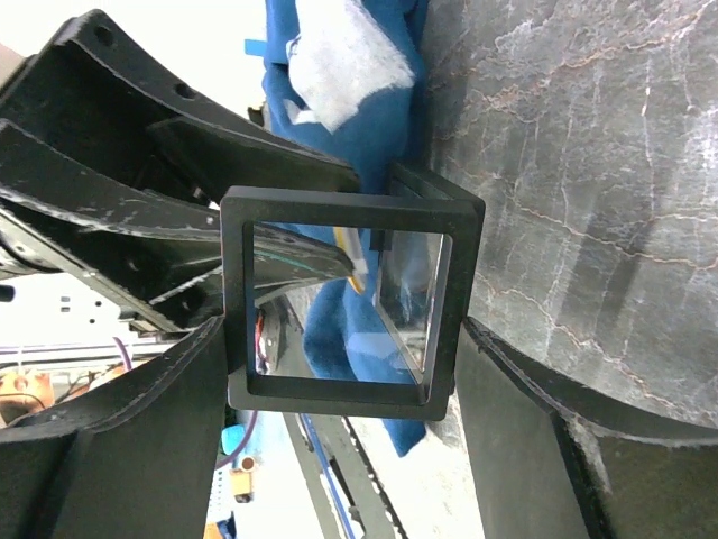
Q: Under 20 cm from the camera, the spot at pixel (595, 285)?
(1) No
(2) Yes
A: 2
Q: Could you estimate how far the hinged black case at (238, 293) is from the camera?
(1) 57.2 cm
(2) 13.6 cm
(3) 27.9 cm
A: 2
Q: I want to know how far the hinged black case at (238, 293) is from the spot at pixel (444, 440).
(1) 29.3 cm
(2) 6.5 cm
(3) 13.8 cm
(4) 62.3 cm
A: 3
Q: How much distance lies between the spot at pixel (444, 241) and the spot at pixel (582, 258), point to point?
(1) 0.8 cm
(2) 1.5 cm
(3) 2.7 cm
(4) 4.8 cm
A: 4
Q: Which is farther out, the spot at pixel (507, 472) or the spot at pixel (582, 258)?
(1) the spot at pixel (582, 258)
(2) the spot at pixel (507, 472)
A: 1
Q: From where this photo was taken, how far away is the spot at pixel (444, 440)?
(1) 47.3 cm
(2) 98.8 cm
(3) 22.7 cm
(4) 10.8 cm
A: 3
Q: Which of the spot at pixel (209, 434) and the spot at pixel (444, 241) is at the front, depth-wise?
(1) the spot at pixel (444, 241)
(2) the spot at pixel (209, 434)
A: 2
